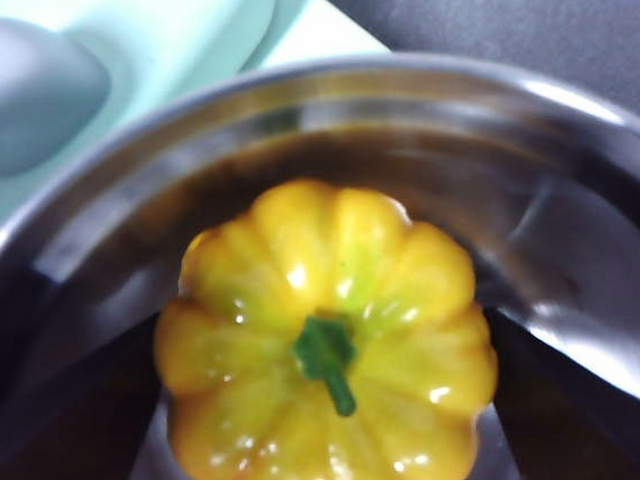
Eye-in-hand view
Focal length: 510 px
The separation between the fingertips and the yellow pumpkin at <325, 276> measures 3.2 cm.
